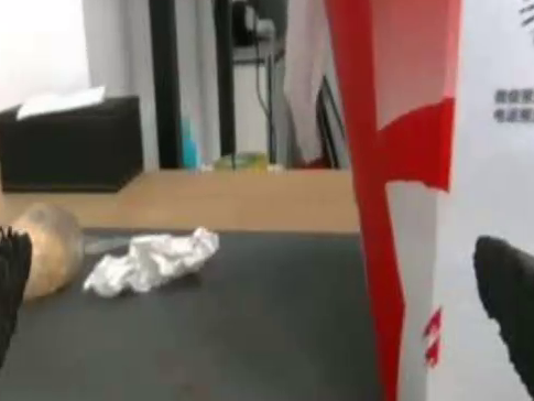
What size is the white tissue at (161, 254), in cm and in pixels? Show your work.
Physical size: about 13.8 cm
Edge pixels: (84, 288), (213, 233)
Size in the image = sqrt((213 - 84)^2 + (288 - 233)^2) = 140 px
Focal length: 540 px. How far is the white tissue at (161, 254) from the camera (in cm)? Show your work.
Depth = focal length * physical size / size in the image = 540 * 13.8 / 140 = 53.2 cm
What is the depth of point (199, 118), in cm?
150.1
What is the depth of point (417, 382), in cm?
26.1
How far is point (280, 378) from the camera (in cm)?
39.2
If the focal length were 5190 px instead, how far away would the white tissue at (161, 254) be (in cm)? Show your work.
Depth = focal length * physical size / size in the image = 5190 * 13.8 / 140 = 511.6 cm
